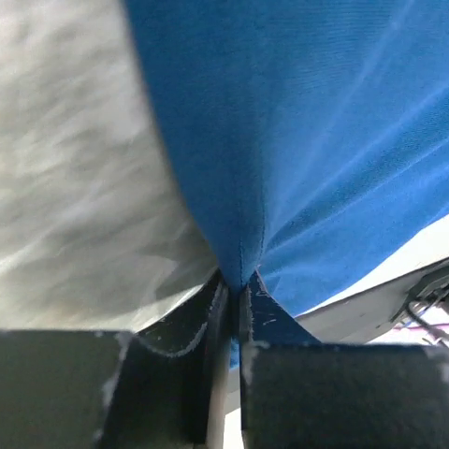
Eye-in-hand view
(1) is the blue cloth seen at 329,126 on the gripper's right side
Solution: yes
